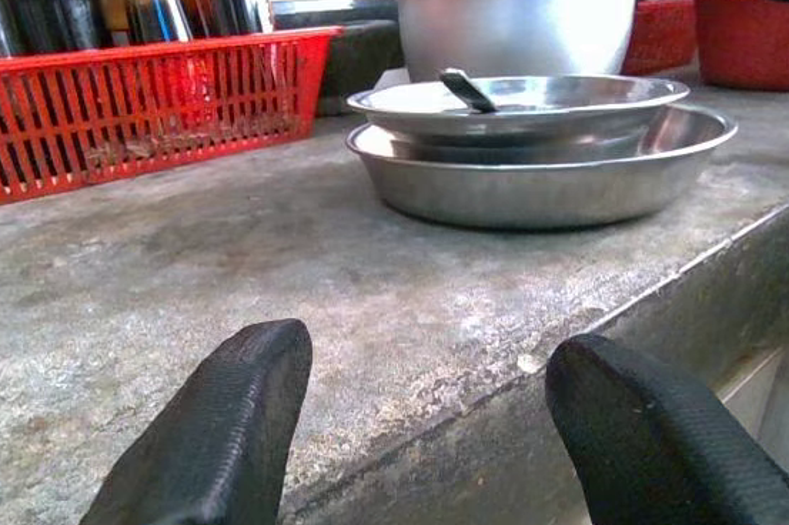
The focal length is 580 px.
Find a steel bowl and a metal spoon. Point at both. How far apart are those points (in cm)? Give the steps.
Steel bowl: at (591, 189), depth ≈ 22.6 cm
Metal spoon: at (454, 80), depth ≈ 22.9 cm
Gap in the image plane ≈ 6.9 cm
Depth gap = 22.9 - 22.6 = 0.3 cm
Straight-line distance = √(gap in the image plane² + depth gap²) = √(6.9² + 0.3²) = 6.9 cm
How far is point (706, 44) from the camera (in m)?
0.582
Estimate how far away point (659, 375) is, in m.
0.078
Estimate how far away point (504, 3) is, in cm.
43.0
